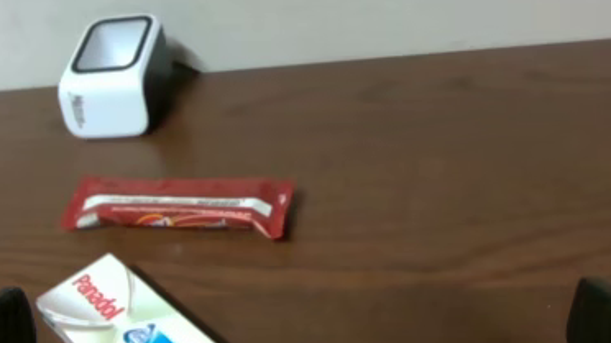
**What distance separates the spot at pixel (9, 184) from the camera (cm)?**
47.3

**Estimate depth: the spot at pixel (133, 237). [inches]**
15.4

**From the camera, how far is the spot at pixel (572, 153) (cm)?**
41.0

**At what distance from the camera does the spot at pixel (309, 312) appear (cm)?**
31.4

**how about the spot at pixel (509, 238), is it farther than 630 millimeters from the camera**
No.

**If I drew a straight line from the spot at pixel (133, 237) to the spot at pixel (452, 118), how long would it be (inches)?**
11.2

